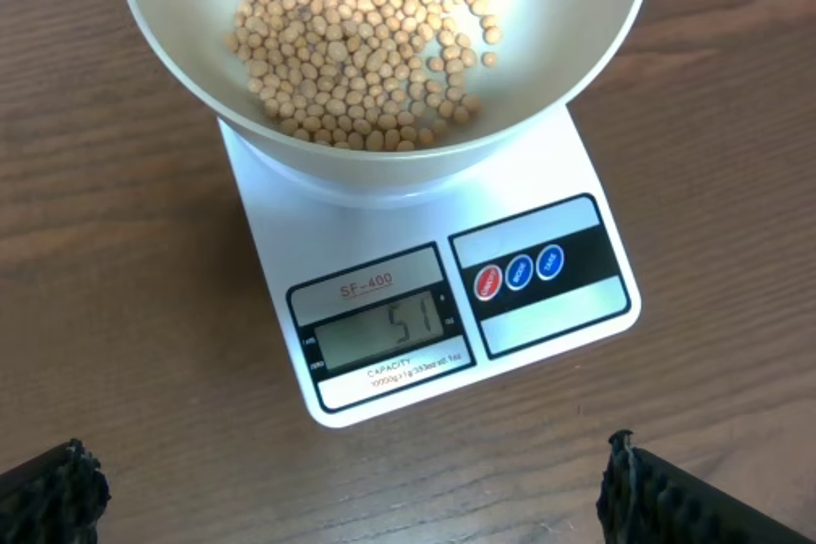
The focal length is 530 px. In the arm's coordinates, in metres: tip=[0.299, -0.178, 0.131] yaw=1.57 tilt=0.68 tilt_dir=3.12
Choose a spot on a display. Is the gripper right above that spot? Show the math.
Display: at (399, 324)
Going straight down, the gripper lands at: (344, 439)
Gap right in the picture ~ 0.022 m
Gap up in the picture ~ 0.047 m
Picture right, in the arm's axes = (cos(yaw), sin(yaw)) = (cos(1.57), sin(1.57)) = (0.001, 1.000)
Picture up, in the arm's axes = (-sin(yaw), cos(yaw)) = (-1.000, 0.001)
Move = gap right * picture right + gap up * picture up = 0.022 * (0.001, 1.000) + 0.047 * (-1.000, 0.001) = (-0.047, 0.022) m
Target = tip + move = (0.299, -0.178) + (-0.047, 0.022) = (0.252, -0.156) m
Distance to move = sqrt((-0.047)**2 + 0.022**2) = 0.052 m
Lined up (within 0.02 m)? 0.052 >= 0.02, so no
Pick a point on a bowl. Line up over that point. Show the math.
Bowl: at (564, 33)
Going straight down, the gripper lands at: (344, 439)
Gap right in the picture ~ 0.078 m
Gap up in the picture ~ 0.145 m
Picture right, in the arm's axes = (cos(yaw), sin(yaw)) = (cos(1.57), sin(1.57)) = (0.001, 1.000)
Picture up, in the arm's axes = (-sin(yaw), cos(yaw)) = (-1.000, 0.001)
Move = gap right * picture right + gap up * picture up = 0.078 * (0.001, 1.000) + 0.145 * (-1.000, 0.001) = (-0.145, 0.078) m
Target = tip + move = (0.299, -0.178) + (-0.145, 0.078) = (0.154, -0.100) m
Distance to move = sqrt((-0.145)**2 + 0.078**2) = 0.165 m
Lined up before the move (within 0.02 m)? 0.165 >= 0.02, so no
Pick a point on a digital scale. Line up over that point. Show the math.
Digital scale: at (452, 280)
Going straight down, the gripper lands at: (344, 439)
Gap right in the picture ~ 0.045 m
Gap up in the picture ~ 0.066 m
Picture right, in the arm's axes = (cos(yaw), sin(yaw)) = (cos(1.57), sin(1.57)) = (0.001, 1.000)
Picture up, in the arm's axes = (-sin(yaw), cos(yaw)) = (-1.000, 0.001)
Move = gap right * picture right + gap up * picture up = 0.045 * (0.001, 1.000) + 0.066 * (-1.000, 0.001) = (-0.066, 0.045) m
Target = tip + move = (0.299, -0.178) + (-0.066, 0.045) = (0.233, -0.133) m
Distance to move = sqrt((-0.066)**2 + 0.045**2) = 0.080 m
Lined up before the move (within 0.02 m)? 0.080 >= 0.02, so no
